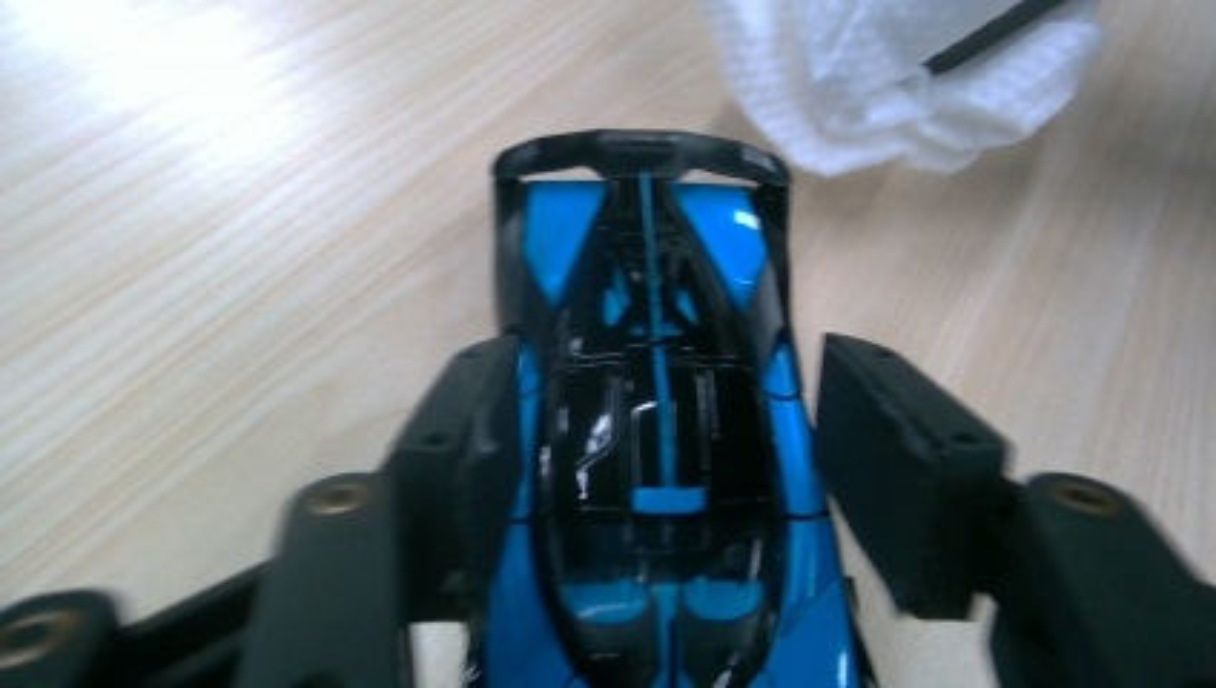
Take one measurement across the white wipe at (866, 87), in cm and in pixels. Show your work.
True span ≈ 7.7 cm
Endpoints: (732, 87), (1076, 87)
Span in pixels = 1076 − 732 = 344 px
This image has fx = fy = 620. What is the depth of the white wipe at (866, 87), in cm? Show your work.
Distance from the camera = focal length × true span ÷ span in pixels = 620 × 7.7 ÷ 344 = 13.9 cm
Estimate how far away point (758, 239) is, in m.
0.139
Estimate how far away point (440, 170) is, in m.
0.182
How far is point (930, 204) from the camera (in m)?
0.188
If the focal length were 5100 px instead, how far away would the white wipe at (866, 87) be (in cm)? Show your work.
Distance from the camera = focal length × true span ÷ span in pixels = 5100 × 7.7 ÷ 344 = 114.2 cm
